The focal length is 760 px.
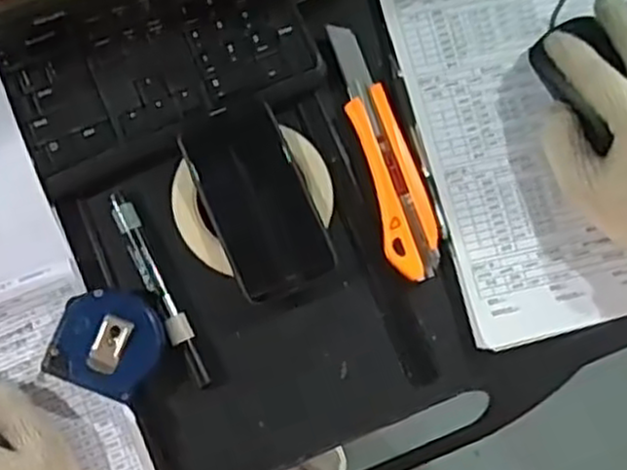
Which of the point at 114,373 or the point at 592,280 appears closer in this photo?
the point at 114,373

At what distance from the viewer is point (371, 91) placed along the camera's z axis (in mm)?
535

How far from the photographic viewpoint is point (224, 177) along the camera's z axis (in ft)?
1.657

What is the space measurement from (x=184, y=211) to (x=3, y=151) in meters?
0.127

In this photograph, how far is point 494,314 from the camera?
51.6cm

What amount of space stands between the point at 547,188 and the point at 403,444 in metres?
0.898

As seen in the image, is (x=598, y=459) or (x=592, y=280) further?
(x=598, y=459)

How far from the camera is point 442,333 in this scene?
51.8cm

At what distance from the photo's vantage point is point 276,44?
52.3cm

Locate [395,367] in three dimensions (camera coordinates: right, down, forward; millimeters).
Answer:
(54, 88, 514)

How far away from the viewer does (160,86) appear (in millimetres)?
512

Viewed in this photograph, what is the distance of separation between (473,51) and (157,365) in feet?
1.030

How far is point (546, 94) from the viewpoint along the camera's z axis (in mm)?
546

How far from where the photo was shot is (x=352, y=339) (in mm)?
518

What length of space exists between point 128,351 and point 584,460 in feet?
3.845

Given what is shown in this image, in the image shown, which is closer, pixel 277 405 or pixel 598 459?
pixel 277 405

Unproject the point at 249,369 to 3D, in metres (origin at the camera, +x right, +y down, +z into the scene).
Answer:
(-0.043, 0.090, 0.513)

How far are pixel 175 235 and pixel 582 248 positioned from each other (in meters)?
0.278

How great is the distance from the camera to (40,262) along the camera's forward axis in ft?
1.614

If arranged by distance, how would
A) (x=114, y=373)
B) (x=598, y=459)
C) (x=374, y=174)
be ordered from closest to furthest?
(x=114, y=373) < (x=374, y=174) < (x=598, y=459)

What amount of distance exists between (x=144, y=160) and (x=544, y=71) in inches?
11.18

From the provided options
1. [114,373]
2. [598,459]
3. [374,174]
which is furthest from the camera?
[598,459]

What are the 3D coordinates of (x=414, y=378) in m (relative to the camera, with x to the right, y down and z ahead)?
(0.066, 0.094, 0.513)
